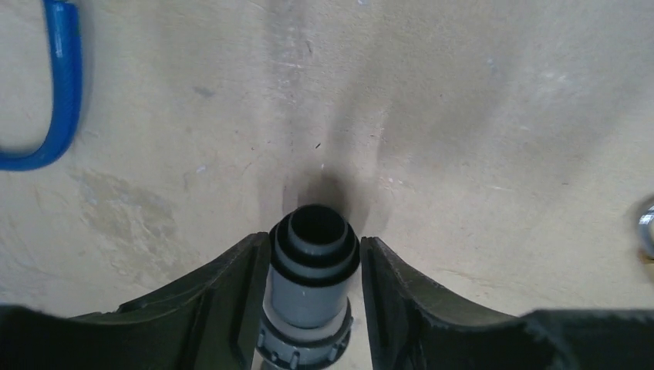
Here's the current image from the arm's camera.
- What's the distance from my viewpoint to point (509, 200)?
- 17.5 cm
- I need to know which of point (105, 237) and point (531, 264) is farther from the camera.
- Point (105, 237)
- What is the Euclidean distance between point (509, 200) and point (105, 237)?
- 30.8 cm
